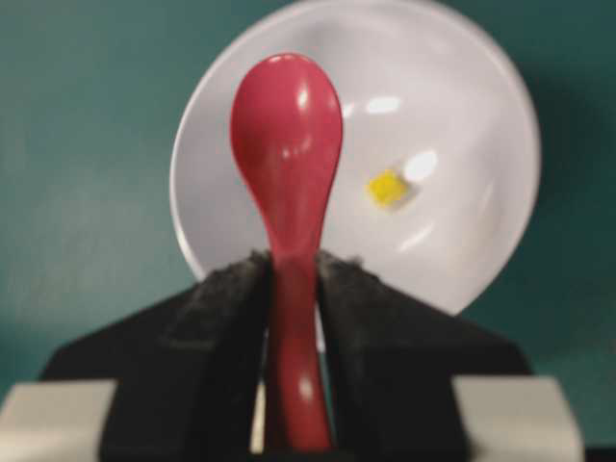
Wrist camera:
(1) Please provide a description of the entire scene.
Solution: A black gripper with pale pads at the lower edge of the view holds a red spoon over a white, glossy, round dish. A small yellow piece lies inside the dish. The dish rests on a dark green surface.
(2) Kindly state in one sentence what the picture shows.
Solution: The picture shows a gripper holding a red spoon above a white dish that contains a small yellow piece.
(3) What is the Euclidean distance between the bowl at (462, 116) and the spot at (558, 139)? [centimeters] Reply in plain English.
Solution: Around 4.9 cm, point to point.
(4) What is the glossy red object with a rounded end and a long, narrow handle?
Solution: A spoon.
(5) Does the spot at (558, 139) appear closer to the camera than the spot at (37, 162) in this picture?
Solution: yep
